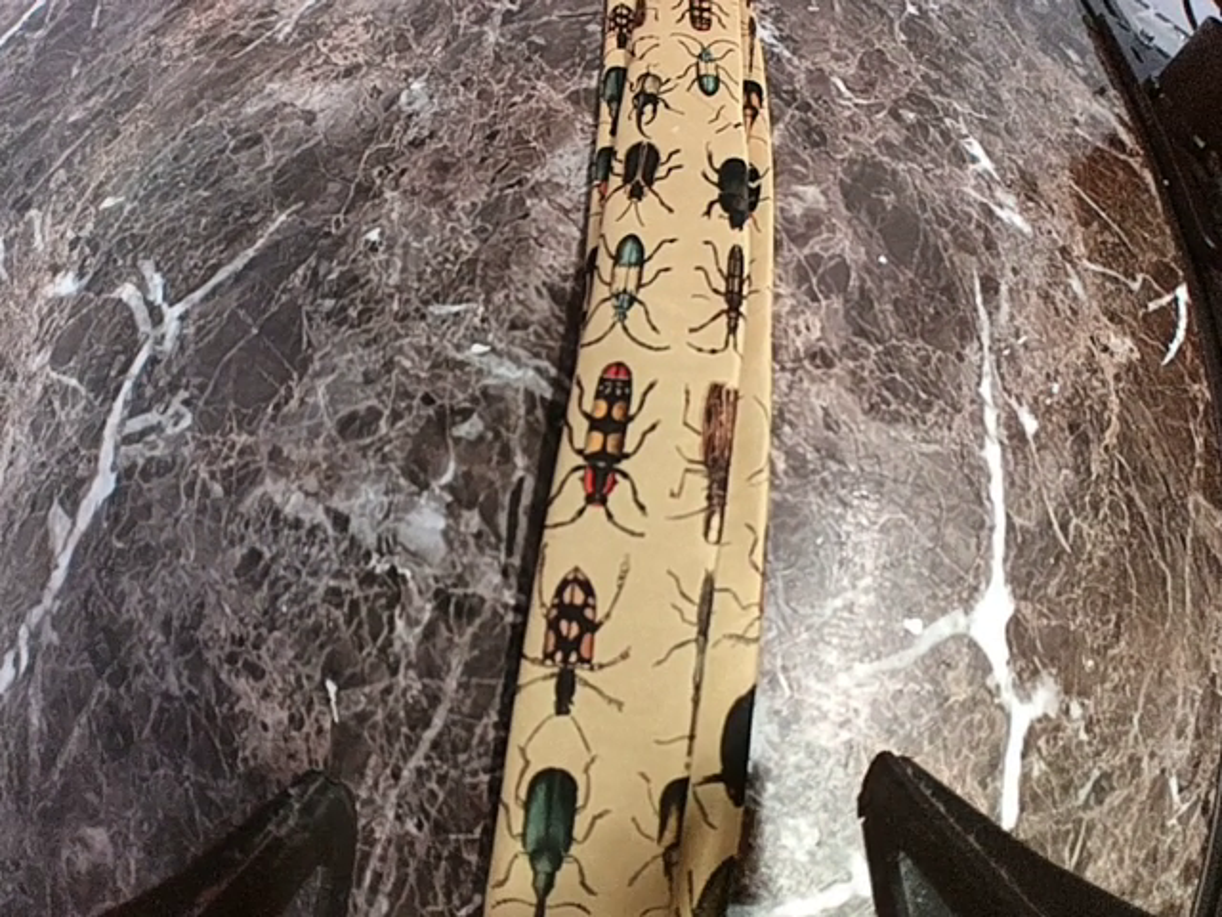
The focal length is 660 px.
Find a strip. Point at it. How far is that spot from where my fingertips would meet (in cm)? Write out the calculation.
Where the fingertips would meet: pixel (610, 808), depth ≈ 9.2 cm
Strip: pixel (611, 885), depth ≈ 10.3 cm
Forward = object depth − fingertip depth = 10.3 − 9.2 = 1.1 cm
Right of the fingertips ≈ 0.1 cm
Down from the fingertips ≈ 2.4 cm
Distance = √(forward² + right² + down²) = √(1.1² + 0.1² + 2.4²) = 2.6 cm
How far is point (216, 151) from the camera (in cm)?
16.1
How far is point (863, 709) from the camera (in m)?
0.126
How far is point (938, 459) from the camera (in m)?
0.147
